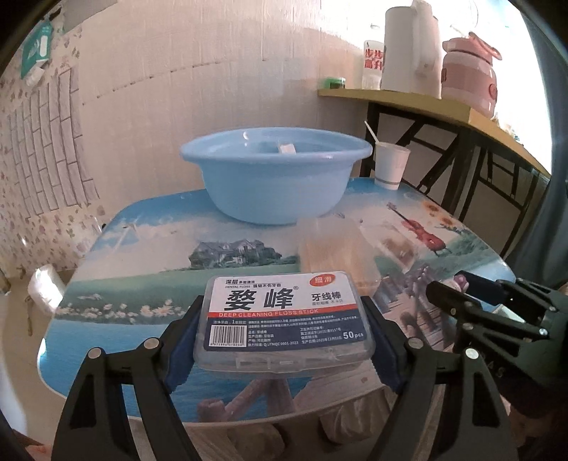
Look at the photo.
Between the surface at (147,121) and the surface at (140,227), the one lying at greater depth is the surface at (147,121).
The distance between the lens and the surface at (321,360) is 77 millimetres.
Measured from the camera, the farther of the surface at (303,284) and the surface at (406,229) is the surface at (406,229).
Comparing the surface at (145,176) and the surface at (340,87), the smaller distance from the camera belongs to the surface at (340,87).
